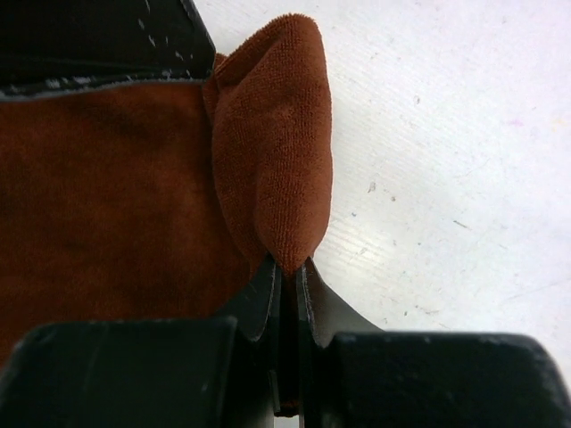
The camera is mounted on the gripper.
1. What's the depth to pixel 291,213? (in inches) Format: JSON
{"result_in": 5.2}
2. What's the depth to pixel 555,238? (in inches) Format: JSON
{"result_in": 9.2}
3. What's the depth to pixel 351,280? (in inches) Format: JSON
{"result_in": 7.9}
